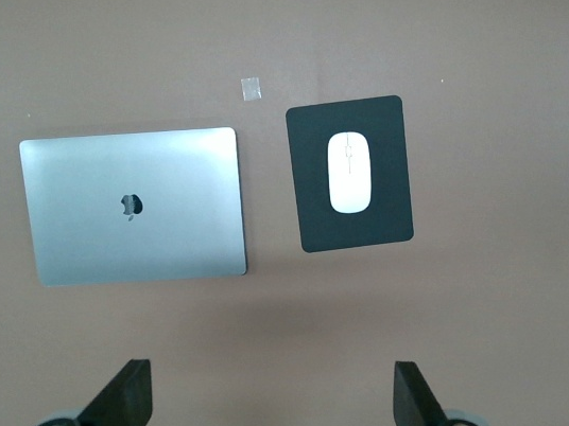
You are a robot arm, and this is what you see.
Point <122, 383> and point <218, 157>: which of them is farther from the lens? point <218, 157>
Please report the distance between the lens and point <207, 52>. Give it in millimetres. 571 mm
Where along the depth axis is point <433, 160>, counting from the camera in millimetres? 579 mm
